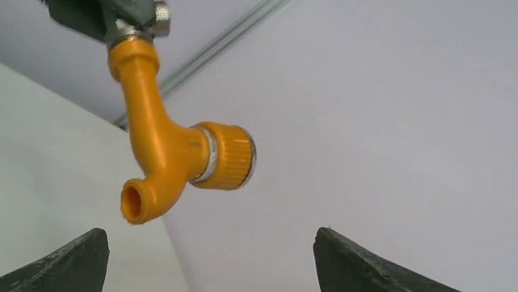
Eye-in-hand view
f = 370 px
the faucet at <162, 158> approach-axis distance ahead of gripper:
4 cm.
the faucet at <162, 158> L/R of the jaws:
Left.
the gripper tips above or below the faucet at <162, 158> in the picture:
Below.
